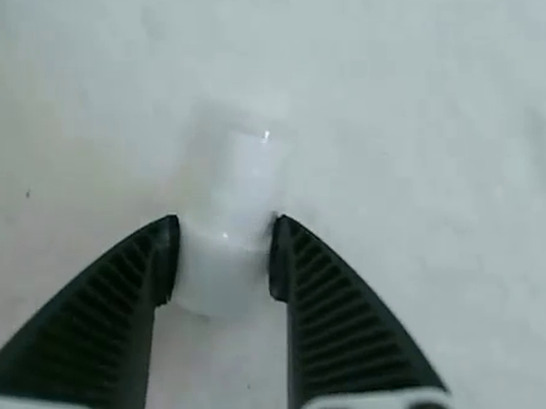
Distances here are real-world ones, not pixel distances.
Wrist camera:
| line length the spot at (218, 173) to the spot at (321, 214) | 27 mm |
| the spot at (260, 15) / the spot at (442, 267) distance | 73 mm |
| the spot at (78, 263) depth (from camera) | 146 mm |
